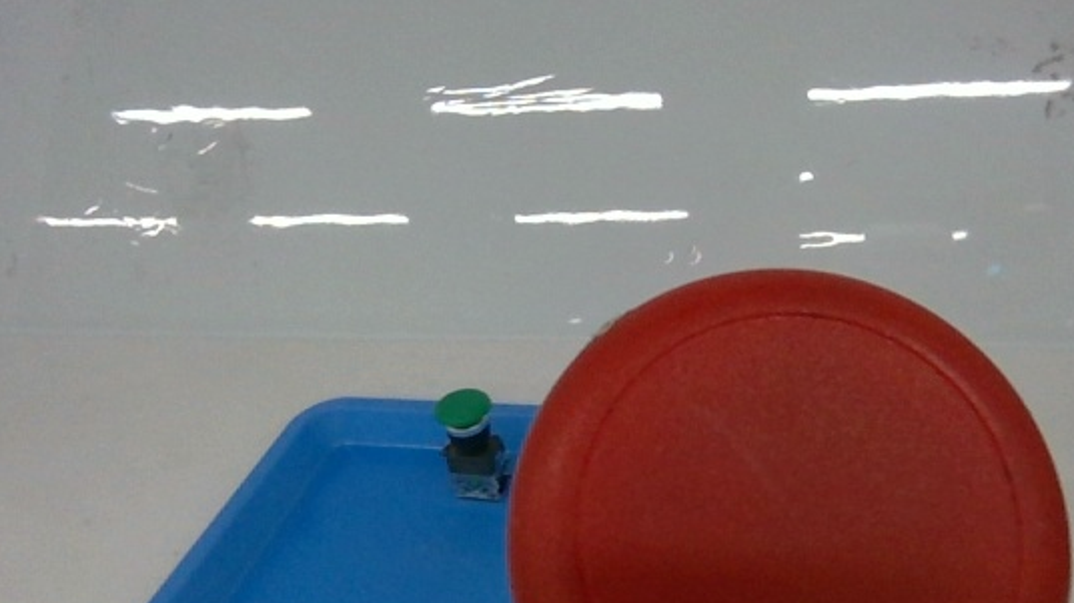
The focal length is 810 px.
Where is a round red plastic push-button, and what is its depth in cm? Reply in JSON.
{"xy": [788, 545], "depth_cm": 6.1}
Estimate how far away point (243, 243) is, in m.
0.767
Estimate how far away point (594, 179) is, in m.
0.704
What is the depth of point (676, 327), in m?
0.064
